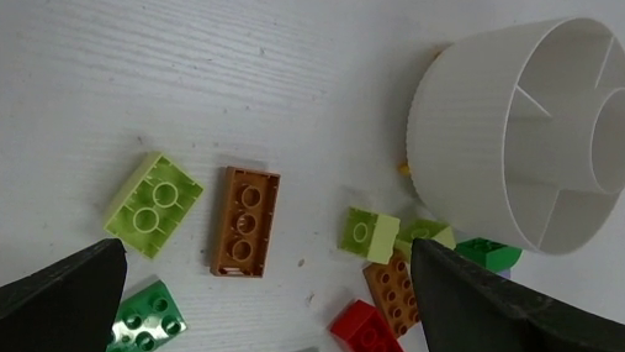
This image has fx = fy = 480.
Query: Measured from the gripper's fingertips, which is farther: the orange-brown brick at (387, 279) or the orange-brown studded plate at (250, 190)?
Result: The orange-brown brick
Query: How should the orange-brown studded plate at (250, 190) be displaced, using the camera's left/right, up/down and forward/back directions, so that it sits where the red lego at (360, 329) is? Round it.
Result: Right 7 cm, down 9 cm, forward 4 cm
